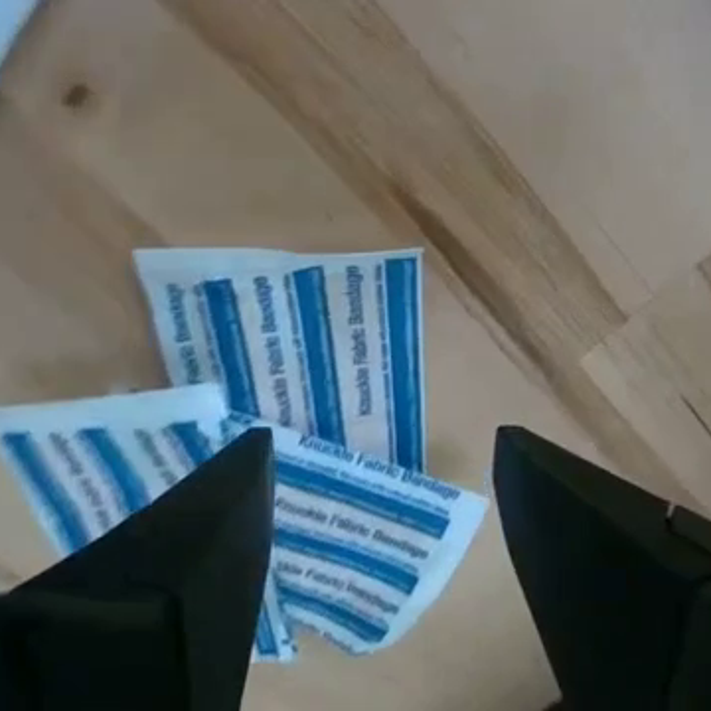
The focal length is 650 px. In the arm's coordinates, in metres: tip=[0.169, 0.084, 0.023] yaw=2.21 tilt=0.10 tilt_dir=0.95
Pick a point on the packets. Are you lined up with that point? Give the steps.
Packets: at (301, 376)
Where the gripper would land: (383, 372)
Error right in the picture ≈ -0.019 m
Error up in the picture ≈ 0.000 m
Picture right, in the arm's axes = (cos(yaw), sin(yaw)) = (cos(2.21), sin(2.21)) = (-0.597, 0.803)
Picture up, in the arm's axes = (-sin(yaw), cos(yaw)) = (-0.803, -0.597)
Move = error right × picture right + error up × picture up = -0.019 × (-0.597, 0.803) + 0.000 × (-0.803, -0.597) = (0.011, -0.015) m
Target = tip + move = (0.169, 0.084) + (0.011, -0.015) = (0.180, 0.069) m
Distance to move = √(0.011² + (-0.015)²) = 0.019 m
Lined up (within 0.02 m)? 0.019 < 0.02, so yes
